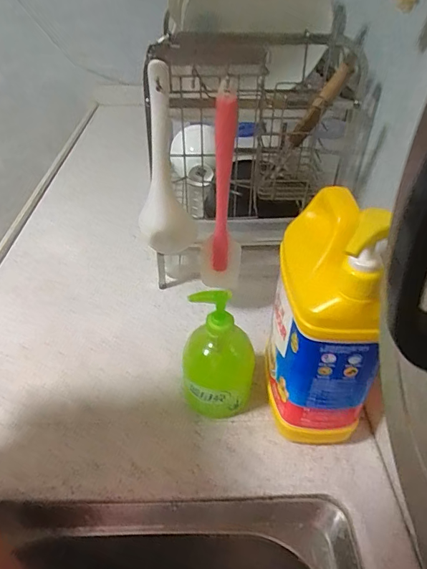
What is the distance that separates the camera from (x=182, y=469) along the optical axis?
0.440 metres

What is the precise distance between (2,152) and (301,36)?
1.471 m

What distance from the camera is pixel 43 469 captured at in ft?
1.443

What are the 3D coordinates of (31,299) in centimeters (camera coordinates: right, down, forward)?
(-28.6, 2.3, 65.3)

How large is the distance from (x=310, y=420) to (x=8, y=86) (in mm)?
1615

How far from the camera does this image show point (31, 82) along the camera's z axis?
58.60 inches

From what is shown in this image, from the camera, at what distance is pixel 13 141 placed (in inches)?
61.74

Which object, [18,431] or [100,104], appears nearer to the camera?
[18,431]

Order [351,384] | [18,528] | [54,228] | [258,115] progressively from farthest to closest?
[54,228]
[258,115]
[18,528]
[351,384]

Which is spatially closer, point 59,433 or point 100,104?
point 59,433

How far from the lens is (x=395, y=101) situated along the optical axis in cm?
48.7

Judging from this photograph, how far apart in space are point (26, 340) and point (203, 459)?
306 mm

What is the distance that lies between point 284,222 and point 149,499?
390 mm

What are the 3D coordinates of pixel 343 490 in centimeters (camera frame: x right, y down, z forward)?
(13.5, 21.4, 43.1)

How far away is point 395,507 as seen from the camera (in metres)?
0.416

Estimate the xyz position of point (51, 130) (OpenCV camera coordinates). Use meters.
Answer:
(-0.599, -0.570, 1.533)

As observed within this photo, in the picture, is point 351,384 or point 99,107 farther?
point 99,107

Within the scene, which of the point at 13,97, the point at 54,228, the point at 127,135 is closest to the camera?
the point at 54,228

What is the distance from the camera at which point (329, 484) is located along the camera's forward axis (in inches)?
17.06

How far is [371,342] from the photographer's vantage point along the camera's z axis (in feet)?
1.161

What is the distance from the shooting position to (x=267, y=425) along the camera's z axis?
1.603 ft

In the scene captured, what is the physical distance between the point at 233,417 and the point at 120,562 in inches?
9.83

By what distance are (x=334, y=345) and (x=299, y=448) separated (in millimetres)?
170
